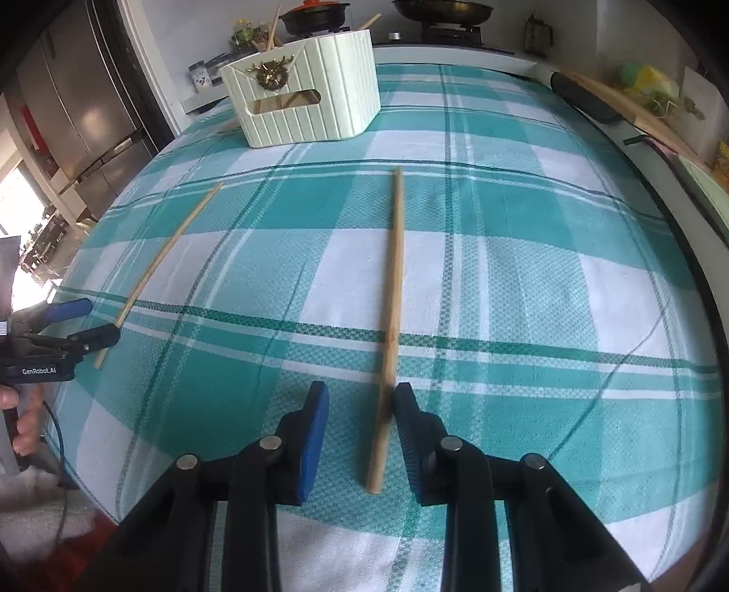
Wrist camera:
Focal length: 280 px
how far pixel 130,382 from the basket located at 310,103 31.1 centimetres
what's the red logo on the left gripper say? The lettering is white, not red; it reads GenRobot.AI
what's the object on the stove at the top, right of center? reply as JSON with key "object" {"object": "pan"}
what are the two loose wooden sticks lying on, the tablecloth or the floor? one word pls Tablecloth
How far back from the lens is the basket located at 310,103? 24.9 centimetres
